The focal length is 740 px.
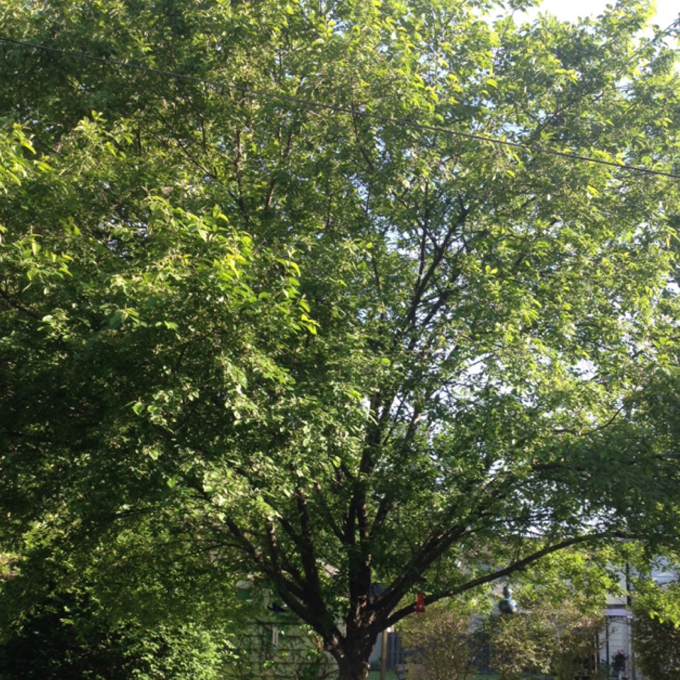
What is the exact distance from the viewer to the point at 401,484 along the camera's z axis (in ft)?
28.2

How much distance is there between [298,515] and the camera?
30.2 ft

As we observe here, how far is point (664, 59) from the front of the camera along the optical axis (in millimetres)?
10203

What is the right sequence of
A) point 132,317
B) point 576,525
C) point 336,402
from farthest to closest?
point 576,525, point 336,402, point 132,317

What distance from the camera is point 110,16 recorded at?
8188 millimetres

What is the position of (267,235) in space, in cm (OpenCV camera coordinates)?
(-80, -116, 825)

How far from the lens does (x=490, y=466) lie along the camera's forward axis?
853 cm

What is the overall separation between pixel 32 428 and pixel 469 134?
18.5 ft

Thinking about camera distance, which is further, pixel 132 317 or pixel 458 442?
pixel 458 442

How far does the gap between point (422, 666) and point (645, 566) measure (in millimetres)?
12597

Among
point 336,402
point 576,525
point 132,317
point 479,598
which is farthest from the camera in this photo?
point 479,598

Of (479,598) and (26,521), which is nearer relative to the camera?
(26,521)

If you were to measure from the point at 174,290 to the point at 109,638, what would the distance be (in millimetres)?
9237

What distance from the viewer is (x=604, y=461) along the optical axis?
24.2ft

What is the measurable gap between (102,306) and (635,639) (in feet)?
62.6

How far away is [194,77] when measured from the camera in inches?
299

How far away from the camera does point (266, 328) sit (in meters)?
6.40

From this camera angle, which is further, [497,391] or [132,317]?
[497,391]

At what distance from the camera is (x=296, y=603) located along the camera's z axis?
31.0ft

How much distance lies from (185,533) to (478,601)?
5743mm

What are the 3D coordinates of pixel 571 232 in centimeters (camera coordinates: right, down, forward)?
(280, -131, 898)

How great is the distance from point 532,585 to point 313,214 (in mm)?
6624

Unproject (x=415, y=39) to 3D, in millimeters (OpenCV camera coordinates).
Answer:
(924, -3701, 9133)
